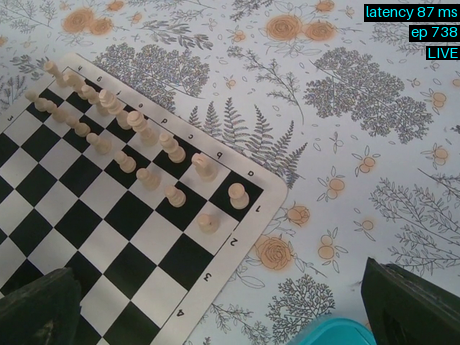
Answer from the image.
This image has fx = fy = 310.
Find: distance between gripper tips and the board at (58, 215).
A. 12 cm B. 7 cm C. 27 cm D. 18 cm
C. 27 cm

